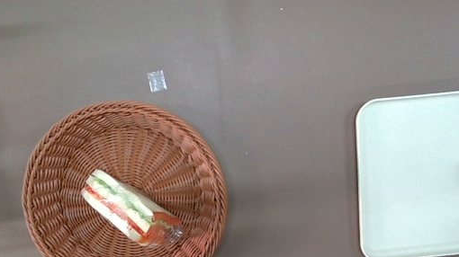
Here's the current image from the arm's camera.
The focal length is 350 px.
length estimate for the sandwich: 16 cm
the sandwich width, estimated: 5 cm
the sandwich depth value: 46 cm
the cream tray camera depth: 56 cm
